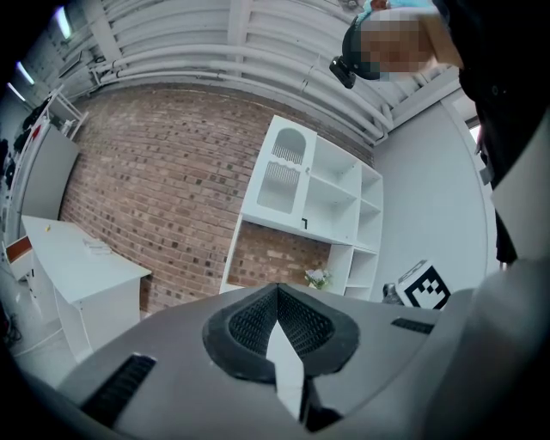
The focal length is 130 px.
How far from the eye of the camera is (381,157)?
124.0 cm

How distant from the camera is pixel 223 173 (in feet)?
2.864

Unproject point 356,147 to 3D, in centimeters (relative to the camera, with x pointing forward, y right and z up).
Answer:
(130.2, 98.4, 86.0)

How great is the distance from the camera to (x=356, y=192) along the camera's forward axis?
0.807 meters

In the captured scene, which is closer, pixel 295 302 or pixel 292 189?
pixel 295 302

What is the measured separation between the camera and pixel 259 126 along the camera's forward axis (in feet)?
3.256

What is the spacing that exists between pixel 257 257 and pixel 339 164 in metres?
0.963

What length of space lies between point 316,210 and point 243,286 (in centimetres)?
76.1

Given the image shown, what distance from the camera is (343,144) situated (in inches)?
48.85

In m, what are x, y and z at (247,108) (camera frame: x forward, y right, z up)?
(0.988, -0.252, 1.029)

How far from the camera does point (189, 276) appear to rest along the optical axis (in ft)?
2.410

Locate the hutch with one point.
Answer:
(309,190)

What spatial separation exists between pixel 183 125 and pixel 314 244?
147.5cm

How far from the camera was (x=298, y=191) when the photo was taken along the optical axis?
65.3 cm

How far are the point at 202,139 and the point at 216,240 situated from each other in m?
0.790

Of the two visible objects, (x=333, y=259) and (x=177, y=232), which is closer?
(x=177, y=232)

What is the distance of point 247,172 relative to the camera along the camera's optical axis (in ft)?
3.028

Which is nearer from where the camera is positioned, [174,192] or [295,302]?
[295,302]
